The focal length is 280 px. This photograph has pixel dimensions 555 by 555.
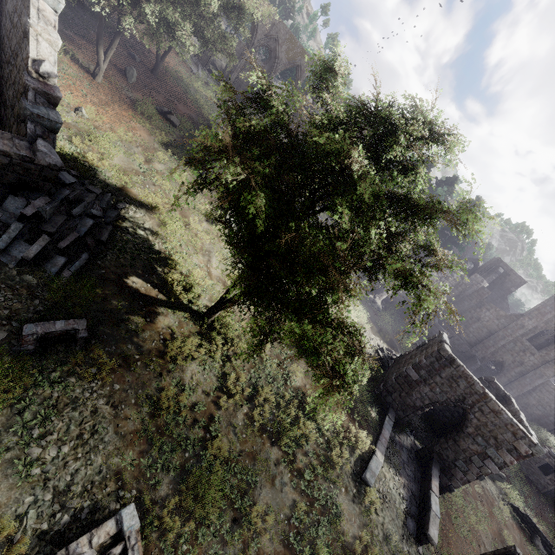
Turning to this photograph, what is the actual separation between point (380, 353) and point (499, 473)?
39.0 feet

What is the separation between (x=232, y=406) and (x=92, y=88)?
59.2 ft

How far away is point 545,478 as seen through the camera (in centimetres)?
2203

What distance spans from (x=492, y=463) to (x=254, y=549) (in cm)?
1302

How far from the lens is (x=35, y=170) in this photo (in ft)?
26.6

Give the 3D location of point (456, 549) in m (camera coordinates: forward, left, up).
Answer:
(13.48, -8.70, -13.20)

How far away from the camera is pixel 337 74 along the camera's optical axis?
7352 millimetres

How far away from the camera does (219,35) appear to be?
72.5ft

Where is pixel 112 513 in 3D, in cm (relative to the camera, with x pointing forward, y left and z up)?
(604, 360, -514)

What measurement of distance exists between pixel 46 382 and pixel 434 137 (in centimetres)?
1086

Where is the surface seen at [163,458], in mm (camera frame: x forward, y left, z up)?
(7324, 3010, -4772)

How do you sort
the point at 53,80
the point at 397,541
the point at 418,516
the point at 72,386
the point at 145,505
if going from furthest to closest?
the point at 418,516
the point at 397,541
the point at 53,80
the point at 72,386
the point at 145,505

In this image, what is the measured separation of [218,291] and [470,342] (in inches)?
1233

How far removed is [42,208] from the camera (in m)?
8.37

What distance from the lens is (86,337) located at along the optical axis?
7594 mm

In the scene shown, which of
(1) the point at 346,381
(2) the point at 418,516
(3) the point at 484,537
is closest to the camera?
(1) the point at 346,381

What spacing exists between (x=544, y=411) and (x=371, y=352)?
2298 centimetres

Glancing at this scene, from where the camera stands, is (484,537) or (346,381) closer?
(346,381)

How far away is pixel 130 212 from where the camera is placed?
39.3 feet

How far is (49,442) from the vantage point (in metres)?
6.09

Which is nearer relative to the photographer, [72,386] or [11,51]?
[72,386]

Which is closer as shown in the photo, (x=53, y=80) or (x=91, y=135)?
(x=53, y=80)

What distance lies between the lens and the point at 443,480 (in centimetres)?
1484
